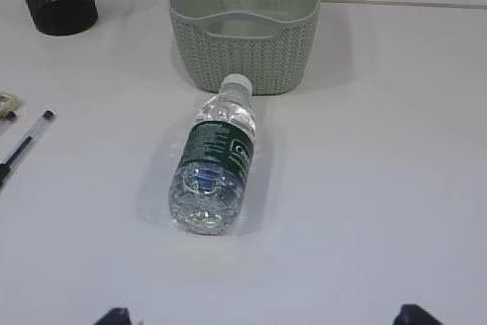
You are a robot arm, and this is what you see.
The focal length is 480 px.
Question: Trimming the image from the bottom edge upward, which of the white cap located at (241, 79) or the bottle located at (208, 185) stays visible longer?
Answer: the white cap

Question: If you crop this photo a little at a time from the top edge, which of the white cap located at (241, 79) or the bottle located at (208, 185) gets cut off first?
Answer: the white cap

